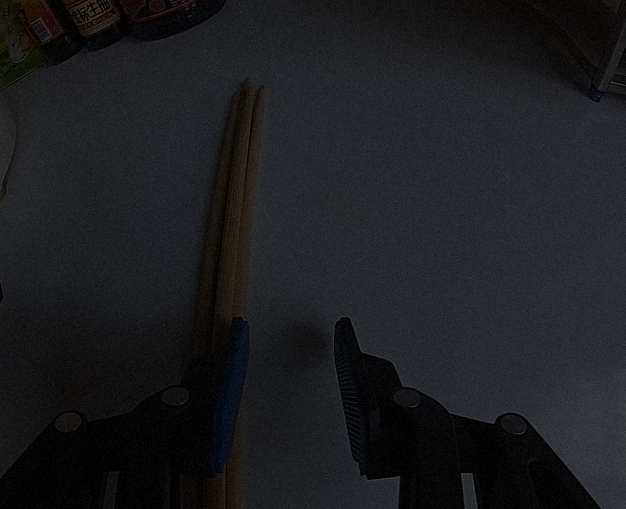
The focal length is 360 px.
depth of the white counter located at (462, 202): 15.4 cm
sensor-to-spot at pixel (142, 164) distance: 18.8 cm
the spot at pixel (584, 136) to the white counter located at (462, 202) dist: 11.3 cm
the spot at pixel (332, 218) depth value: 15.8 cm
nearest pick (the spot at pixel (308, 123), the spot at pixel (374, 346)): the spot at pixel (374, 346)
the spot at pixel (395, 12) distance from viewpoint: 23.7 cm
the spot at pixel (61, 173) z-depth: 19.9 cm
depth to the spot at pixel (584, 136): 16.5 cm
